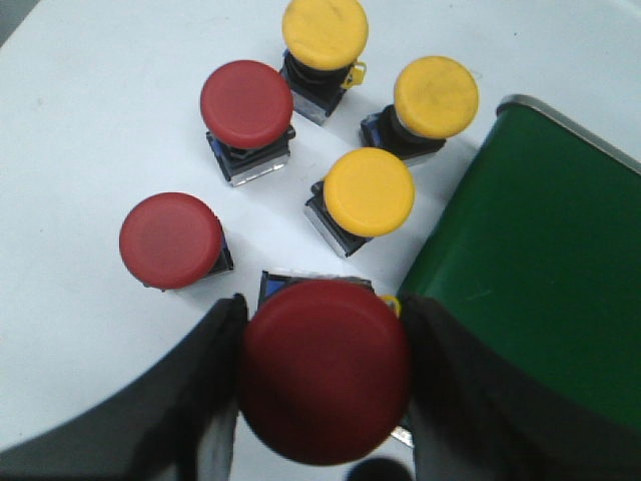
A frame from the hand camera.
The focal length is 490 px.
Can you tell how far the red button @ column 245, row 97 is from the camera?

That's 20.3 centimetres.

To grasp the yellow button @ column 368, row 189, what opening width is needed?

Something like 3.8 centimetres.

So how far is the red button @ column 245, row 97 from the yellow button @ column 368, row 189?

Estimated: 6.3 centimetres.

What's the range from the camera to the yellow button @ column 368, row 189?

About 20.3 centimetres from the camera.

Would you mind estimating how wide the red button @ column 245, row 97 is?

roughly 3.8 centimetres

